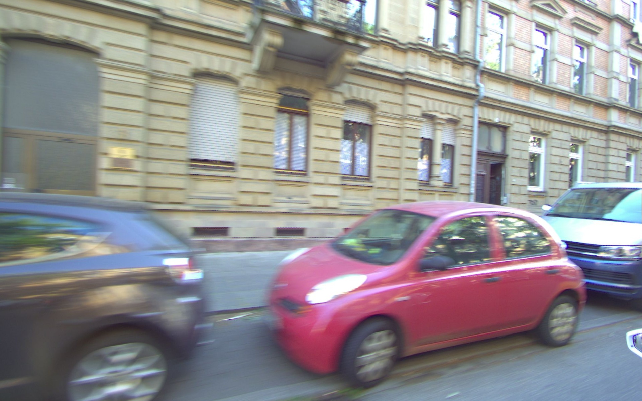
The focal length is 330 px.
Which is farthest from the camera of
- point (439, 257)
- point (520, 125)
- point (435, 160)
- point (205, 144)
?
point (520, 125)

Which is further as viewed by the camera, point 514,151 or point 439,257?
point 514,151

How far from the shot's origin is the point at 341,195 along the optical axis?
29.4ft

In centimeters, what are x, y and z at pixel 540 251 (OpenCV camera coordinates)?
(244, 52, 370)

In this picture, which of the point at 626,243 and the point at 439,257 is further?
the point at 626,243

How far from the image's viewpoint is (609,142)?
45.5 feet

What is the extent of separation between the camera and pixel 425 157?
12.0m

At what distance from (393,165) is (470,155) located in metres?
2.84

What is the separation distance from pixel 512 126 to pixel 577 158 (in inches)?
173

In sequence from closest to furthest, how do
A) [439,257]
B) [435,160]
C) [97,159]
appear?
[439,257]
[97,159]
[435,160]

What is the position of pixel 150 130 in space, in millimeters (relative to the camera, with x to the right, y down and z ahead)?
(-3621, -1451, 6899)

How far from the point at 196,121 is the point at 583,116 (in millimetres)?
14589

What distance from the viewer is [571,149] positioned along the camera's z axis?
13477mm

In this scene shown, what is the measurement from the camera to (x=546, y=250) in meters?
3.68

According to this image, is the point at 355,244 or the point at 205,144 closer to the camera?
the point at 355,244

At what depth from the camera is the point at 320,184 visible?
8579 mm

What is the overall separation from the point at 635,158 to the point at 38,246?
2063 cm

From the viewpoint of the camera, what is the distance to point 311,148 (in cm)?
846

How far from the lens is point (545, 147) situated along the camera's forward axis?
12.5 metres

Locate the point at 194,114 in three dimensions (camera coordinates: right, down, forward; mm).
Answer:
(-2937, -1939, 7479)

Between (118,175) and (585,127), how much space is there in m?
16.6

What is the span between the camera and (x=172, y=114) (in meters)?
7.09

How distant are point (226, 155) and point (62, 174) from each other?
3.15 m
